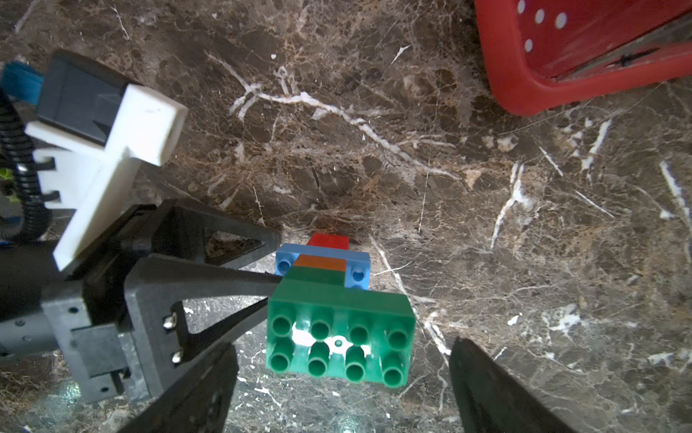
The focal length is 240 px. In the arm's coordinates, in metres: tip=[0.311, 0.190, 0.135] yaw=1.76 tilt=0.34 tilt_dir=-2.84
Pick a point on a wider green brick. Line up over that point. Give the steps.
Wider green brick: at (337, 331)
Where the gripper would land: (347, 338)
Gap right in the picture ≈ -0.005 m
Gap up in the picture ≈ 0.002 m
Picture right, in the arm's axes = (cos(yaw), sin(yaw)) = (cos(1.76), sin(1.76)) = (-0.188, 0.982)
Picture up, in the arm's axes = (-sin(yaw), cos(yaw)) = (-0.982, -0.188)
Move = gap right * picture right + gap up * picture up = -0.005 * (-0.188, 0.982) + 0.002 * (-0.982, -0.188) = (-0.001, -0.005) m
Goal = tip + move = (0.311, 0.190) + (-0.001, -0.005) = (0.310, 0.185) m
Distance to move = sqrt((-0.001)^2 + (-0.005)^2) = 0.005 m
Already lined up (within 0.02 m)? 0.005 < 0.02, so yes
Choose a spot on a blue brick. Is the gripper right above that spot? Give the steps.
Blue brick: at (356, 259)
Where the gripper would land: (347, 338)
Gap right in the picture ≈ 0.003 m
Gap up in the picture ≈ 0.013 m
Picture right, in the arm's axes = (cos(yaw), sin(yaw)) = (cos(1.76), sin(1.76)) = (-0.188, 0.982)
Picture up, in the arm's axes = (-sin(yaw), cos(yaw)) = (-0.982, -0.188)
Move = gap right * picture right + gap up * picture up = 0.003 * (-0.188, 0.982) + 0.013 * (-0.982, -0.188) = (-0.013, 0.001) m
Goal = tip + move = (0.311, 0.190) + (-0.013, 0.001) = (0.298, 0.191) m
Distance to move = sqrt((-0.013)^2 + 0.001^2) = 0.013 m
Lined up (within 0.02 m)? 0.013 < 0.02, so yes
